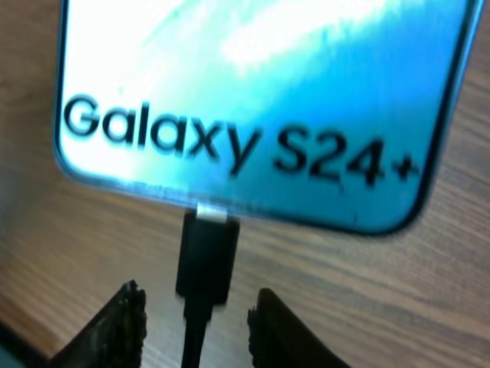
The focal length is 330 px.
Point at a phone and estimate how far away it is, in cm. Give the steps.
Position in the image: (258, 71)
Edges: (55, 117), (448, 117)
Size in pixels = 448 - 55 = 393 px
Physical size ≈ 7.2 cm
Depth = focal length · physical size / size in pixels = 330 · 7.2 / 393 = 6.0 cm
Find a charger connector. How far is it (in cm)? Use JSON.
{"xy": [207, 250], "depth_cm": 7.3}
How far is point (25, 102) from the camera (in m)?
0.332
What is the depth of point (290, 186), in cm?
6.1
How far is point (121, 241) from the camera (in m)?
0.289
